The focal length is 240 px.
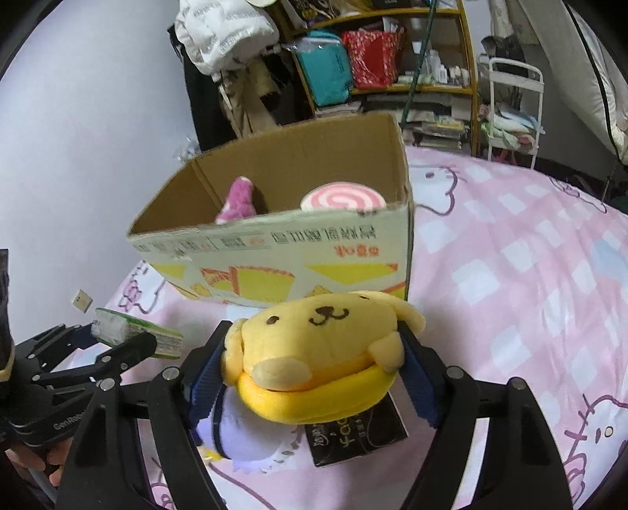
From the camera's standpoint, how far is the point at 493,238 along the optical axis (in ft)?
0.64

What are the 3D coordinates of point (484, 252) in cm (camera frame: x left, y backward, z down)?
(-16.5, -19.0, -0.8)

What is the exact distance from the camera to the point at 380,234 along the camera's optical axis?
0.12 meters

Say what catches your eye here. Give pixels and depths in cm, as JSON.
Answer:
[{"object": "yellow dog plush", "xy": [314, 345], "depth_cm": 8.6}]

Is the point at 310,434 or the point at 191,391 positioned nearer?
the point at 191,391

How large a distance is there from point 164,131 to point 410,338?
1.29 metres

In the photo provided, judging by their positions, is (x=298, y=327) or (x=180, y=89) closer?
(x=298, y=327)

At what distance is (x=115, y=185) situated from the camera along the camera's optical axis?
2.606 ft

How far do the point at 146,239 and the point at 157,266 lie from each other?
0.05 metres

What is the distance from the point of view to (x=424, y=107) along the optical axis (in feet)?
2.53

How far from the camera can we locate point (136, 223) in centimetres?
19.5

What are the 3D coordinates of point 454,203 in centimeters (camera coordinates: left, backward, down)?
(-16.3, -23.9, -6.5)

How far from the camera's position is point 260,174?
0.27 metres

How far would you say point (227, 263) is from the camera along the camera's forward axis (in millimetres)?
169

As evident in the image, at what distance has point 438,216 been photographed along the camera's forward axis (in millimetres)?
235

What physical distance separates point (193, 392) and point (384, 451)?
0.14 metres

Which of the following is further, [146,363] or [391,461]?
[146,363]

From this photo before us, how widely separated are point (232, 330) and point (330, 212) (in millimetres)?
70
